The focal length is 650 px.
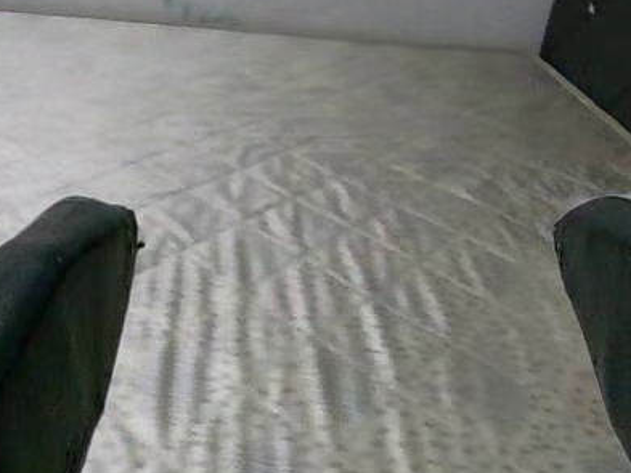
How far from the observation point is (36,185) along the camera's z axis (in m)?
0.78

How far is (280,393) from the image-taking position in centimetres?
57.7

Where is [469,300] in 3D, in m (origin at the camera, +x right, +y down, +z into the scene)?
(0.166, 0.068, 0.718)

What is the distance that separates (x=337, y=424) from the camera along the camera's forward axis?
1.835ft

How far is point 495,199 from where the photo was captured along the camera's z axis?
2.965 ft

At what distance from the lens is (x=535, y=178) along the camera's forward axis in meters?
0.97

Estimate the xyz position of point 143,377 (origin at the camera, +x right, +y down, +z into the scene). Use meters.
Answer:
(-0.147, 0.120, 0.570)

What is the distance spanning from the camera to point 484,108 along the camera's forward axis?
3.796ft

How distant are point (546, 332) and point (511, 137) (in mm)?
470

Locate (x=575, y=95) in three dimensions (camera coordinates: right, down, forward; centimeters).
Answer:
(50.4, -27.4, 126.0)

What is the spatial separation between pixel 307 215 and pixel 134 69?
49.4 centimetres

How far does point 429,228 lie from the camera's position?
2.697ft

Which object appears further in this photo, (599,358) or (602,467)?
(602,467)

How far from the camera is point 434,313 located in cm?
69.2

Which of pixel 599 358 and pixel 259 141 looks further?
pixel 259 141

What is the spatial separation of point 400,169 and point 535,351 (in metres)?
0.35

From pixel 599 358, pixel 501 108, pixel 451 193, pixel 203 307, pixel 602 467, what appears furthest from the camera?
pixel 501 108

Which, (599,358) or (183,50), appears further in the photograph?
(183,50)

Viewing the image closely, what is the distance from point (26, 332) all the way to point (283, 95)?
3.459 feet

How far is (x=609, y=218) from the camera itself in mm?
95

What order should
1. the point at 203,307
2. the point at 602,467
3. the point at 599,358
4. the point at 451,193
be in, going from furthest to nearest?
the point at 451,193, the point at 203,307, the point at 602,467, the point at 599,358

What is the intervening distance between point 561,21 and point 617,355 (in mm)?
1412

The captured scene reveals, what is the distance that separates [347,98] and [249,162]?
0.30m
